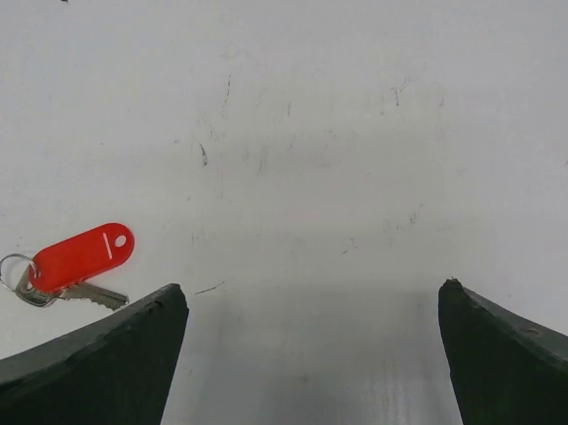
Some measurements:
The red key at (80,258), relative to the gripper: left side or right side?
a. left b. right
a
